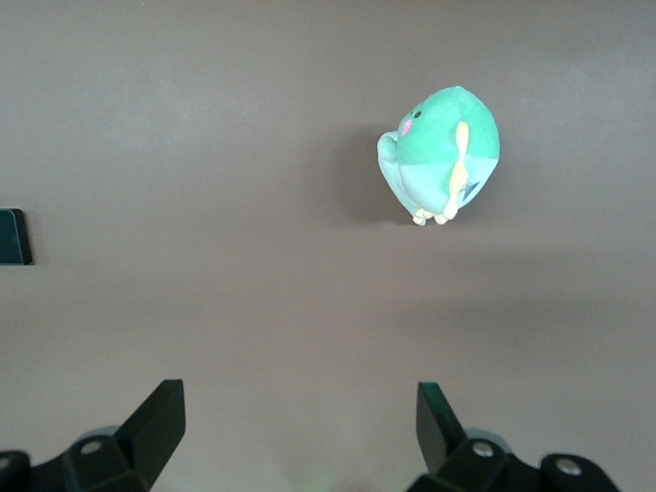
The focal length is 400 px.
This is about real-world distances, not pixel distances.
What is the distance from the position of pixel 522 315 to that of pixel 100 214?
0.65 m

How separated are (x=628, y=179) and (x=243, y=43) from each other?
1.864 ft

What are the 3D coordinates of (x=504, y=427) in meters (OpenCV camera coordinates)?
(0.281, 0.291, 0.634)

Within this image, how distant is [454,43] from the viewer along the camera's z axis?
20.68 inches

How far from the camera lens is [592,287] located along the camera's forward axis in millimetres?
586

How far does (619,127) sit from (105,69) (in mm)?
714

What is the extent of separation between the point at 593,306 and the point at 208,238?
1.922ft

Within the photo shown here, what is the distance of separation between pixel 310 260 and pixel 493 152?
0.977ft

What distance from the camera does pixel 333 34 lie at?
52.6 cm

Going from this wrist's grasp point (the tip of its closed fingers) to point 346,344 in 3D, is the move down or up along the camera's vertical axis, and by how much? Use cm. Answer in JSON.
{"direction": "down", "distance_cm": 9.1}

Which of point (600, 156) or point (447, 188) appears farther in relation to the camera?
point (600, 156)

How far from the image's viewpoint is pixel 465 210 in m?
0.57

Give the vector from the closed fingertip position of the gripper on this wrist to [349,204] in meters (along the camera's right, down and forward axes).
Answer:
(0.037, -0.122, 0.407)

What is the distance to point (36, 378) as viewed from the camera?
639mm

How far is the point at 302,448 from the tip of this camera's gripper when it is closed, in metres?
0.56

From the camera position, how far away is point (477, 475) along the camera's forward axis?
95 millimetres

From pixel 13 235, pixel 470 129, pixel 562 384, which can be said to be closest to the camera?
pixel 470 129

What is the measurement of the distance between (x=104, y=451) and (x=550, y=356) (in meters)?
0.65

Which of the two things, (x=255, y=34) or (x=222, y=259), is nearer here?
(x=255, y=34)

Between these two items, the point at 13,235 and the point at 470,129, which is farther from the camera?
the point at 13,235

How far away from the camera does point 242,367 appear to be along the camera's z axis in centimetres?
62.6

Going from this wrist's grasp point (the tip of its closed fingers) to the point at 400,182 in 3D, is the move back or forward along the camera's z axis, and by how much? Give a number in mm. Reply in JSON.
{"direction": "forward", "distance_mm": 327}

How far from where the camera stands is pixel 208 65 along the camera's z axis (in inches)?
21.19

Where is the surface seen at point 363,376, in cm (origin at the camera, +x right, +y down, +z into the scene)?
(5.2, 20.3, 62.4)

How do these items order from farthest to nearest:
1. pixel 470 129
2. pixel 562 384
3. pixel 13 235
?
pixel 562 384 > pixel 13 235 > pixel 470 129

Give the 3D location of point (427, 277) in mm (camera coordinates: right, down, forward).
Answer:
(144, 44, 589)

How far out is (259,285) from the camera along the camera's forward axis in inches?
23.55
